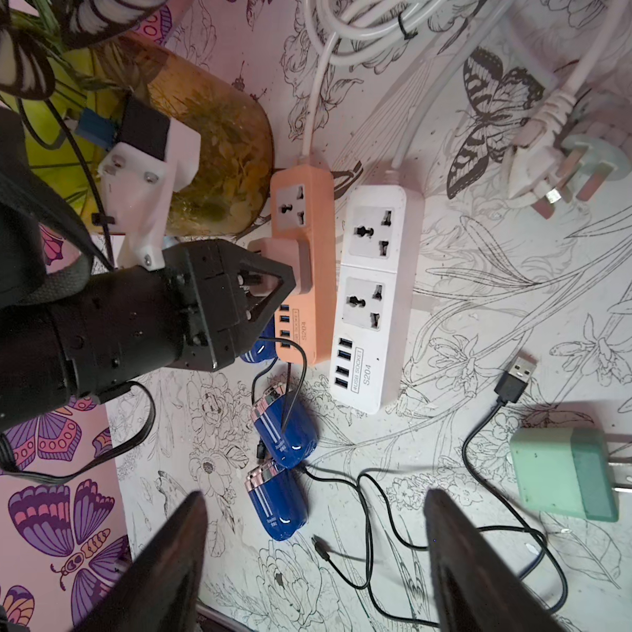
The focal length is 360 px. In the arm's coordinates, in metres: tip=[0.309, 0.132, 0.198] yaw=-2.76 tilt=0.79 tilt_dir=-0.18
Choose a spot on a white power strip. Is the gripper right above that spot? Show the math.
White power strip: at (384, 216)
Spot straight below the gripper: (499, 374)
Error right in the picture ≈ -0.072 m
Error up in the picture ≈ 0.101 m
Picture right, in the arm's axes = (cos(yaw), sin(yaw)) = (cos(-2.76), sin(-2.76)) = (-0.928, -0.372)
Picture up, in the arm's axes = (-sin(yaw), cos(yaw)) = (0.372, -0.928)
Move = error right * picture right + error up * picture up = -0.072 * (-0.928, -0.372) + 0.101 * (0.372, -0.928) = (0.104, -0.067) m
New position = tip + move = (0.309, 0.132) + (0.104, -0.067) = (0.413, 0.065) m
Length of the move = sqrt(0.104^2 + (-0.067)^2) = 0.124 m
Lined up (within 0.02 m)? 0.124 >= 0.02, so no
